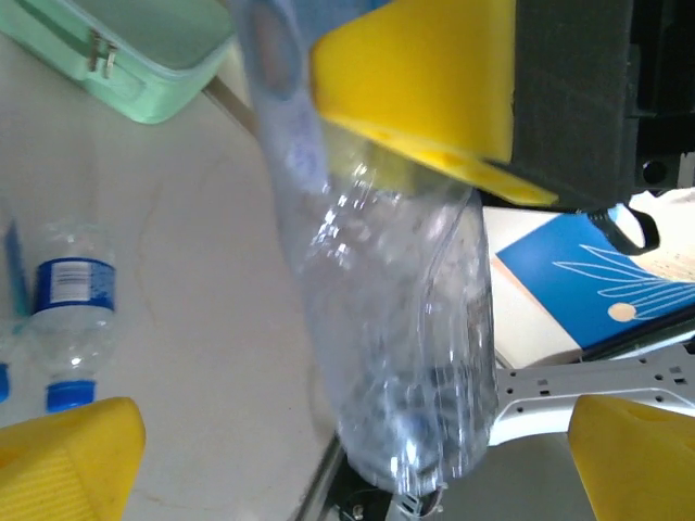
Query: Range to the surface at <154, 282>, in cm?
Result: 42.9 centimetres
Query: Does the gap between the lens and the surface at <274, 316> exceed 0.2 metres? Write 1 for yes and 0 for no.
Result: 1
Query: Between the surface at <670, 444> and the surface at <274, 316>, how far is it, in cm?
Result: 45.7 centimetres
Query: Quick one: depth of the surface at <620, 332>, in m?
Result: 0.653 metres
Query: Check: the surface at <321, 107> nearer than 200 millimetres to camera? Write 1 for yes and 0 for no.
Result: 1
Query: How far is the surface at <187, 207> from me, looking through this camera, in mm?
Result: 500 millimetres
